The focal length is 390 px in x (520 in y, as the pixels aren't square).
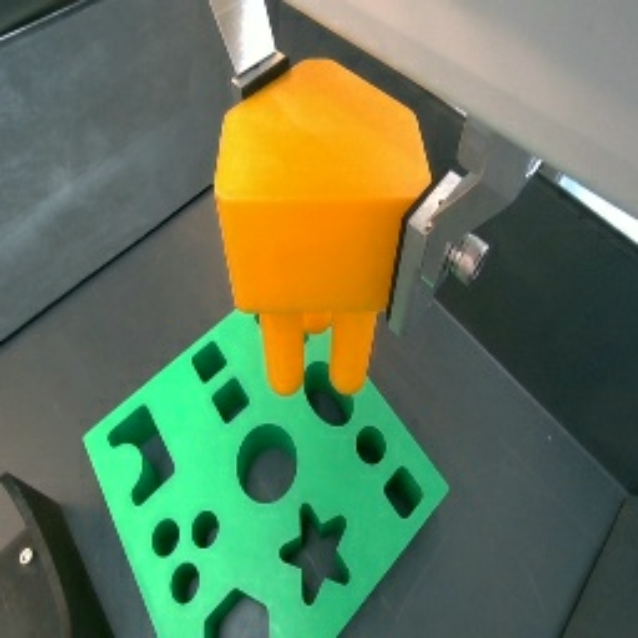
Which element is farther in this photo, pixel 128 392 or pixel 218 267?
pixel 218 267

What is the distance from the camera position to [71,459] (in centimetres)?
38.3

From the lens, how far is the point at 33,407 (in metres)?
0.41

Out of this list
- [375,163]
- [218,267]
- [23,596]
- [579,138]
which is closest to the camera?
[579,138]

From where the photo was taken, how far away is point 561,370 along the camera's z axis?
14.61 inches

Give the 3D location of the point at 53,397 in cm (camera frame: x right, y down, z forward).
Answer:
(-27.5, 6.3, 41.1)

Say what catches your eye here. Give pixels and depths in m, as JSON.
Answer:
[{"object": "green board", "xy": [250, 474], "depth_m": 0.377}]

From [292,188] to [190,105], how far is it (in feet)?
1.57

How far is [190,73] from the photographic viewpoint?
1.699 ft

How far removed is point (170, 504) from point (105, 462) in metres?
0.07

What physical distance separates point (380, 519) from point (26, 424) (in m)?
0.36

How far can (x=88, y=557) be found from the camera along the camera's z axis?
0.35 meters

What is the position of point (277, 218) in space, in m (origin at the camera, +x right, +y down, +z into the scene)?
(-0.010, -0.022, 0.115)

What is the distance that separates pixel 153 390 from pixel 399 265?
1.011ft

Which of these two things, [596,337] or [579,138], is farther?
[596,337]

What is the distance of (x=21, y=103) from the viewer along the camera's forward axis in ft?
1.35

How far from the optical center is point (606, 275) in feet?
1.00

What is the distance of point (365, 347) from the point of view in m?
0.17
